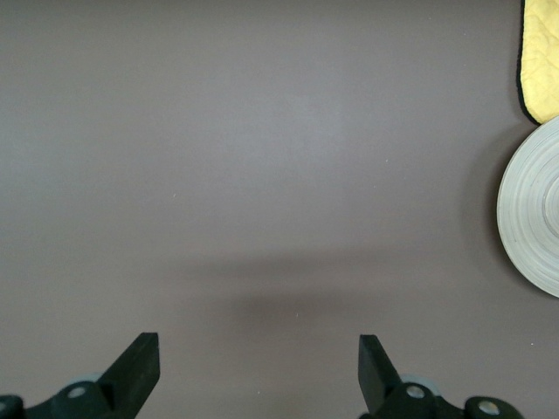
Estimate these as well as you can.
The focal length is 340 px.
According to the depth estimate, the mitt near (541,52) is 49.5 cm from the camera.
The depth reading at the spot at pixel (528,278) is 51.2 cm.
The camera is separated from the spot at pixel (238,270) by 54.7 cm.
